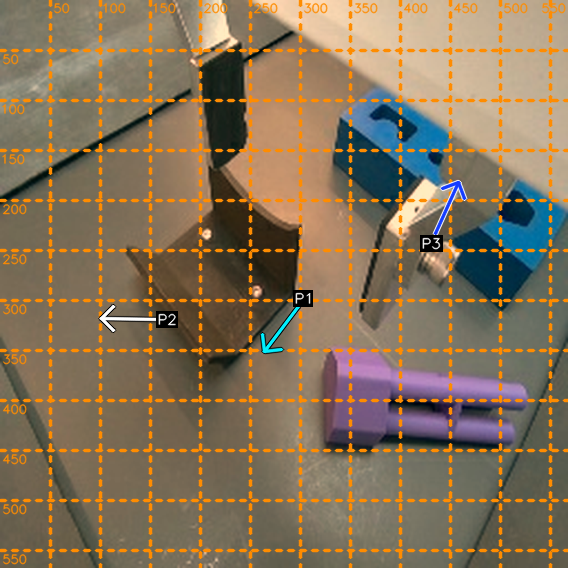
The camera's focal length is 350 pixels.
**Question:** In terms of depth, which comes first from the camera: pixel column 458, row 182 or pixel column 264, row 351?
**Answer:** Pixel column 458, row 182.

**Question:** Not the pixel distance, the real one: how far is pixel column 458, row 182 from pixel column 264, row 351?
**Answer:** 23.7 cm.

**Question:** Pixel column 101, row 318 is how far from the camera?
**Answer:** 32.4 cm.

